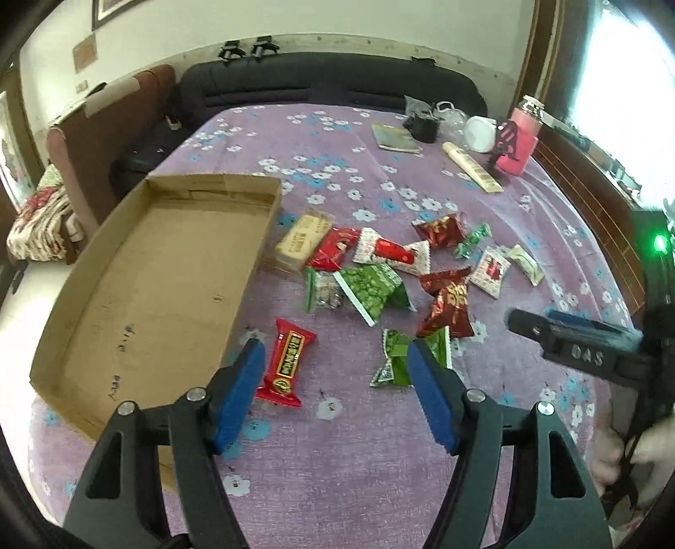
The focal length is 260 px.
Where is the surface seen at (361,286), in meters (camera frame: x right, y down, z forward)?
(0.021, 0.006, 0.206)

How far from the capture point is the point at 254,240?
0.258 m

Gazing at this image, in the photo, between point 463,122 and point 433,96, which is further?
point 433,96

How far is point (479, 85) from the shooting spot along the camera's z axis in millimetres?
1140

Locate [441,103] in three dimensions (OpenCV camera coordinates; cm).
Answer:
(58.1, -95.9, 110.1)

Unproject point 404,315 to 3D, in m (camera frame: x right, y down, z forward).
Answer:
(0.061, 0.032, 0.222)

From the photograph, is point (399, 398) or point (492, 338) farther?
point (492, 338)

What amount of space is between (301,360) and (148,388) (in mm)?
129

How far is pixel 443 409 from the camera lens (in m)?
0.070

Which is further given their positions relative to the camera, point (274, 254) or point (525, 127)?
point (525, 127)

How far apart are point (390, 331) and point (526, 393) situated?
150 mm

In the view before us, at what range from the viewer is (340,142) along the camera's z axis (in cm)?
41.8

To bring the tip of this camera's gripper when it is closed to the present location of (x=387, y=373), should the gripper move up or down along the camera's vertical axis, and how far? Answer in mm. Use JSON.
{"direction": "down", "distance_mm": 37}

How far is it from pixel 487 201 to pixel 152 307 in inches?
18.05

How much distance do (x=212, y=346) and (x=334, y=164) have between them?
1.010ft

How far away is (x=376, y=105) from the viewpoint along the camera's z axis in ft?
3.786

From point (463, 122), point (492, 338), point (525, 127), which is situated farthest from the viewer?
point (463, 122)

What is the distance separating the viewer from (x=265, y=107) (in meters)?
0.532

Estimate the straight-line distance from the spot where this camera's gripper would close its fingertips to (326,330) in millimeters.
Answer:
79

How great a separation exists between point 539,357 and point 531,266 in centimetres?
11.4

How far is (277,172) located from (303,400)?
0.984 ft

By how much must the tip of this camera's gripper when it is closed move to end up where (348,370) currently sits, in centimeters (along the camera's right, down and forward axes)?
(1.0, 3.5, 5.9)

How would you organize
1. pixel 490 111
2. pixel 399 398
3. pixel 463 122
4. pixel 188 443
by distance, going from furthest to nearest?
pixel 490 111, pixel 463 122, pixel 399 398, pixel 188 443

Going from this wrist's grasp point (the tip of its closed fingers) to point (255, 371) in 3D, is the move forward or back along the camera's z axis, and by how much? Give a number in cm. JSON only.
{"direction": "back", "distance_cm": 3.2}

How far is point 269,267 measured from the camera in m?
0.239

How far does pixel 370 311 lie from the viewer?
197 mm

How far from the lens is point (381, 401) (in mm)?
176
